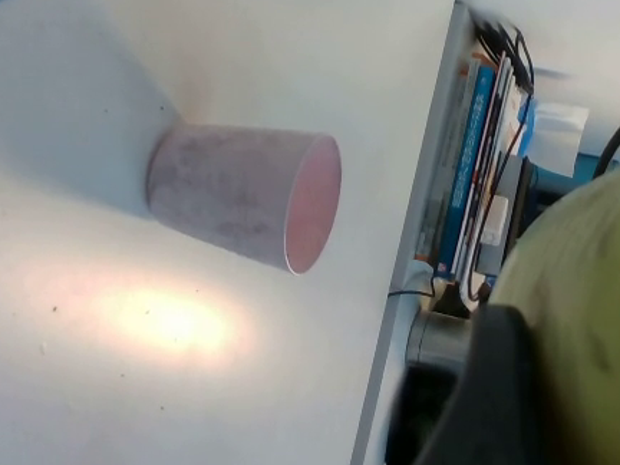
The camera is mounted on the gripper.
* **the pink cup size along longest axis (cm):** 11
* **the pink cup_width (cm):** 7
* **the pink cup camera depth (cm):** 44
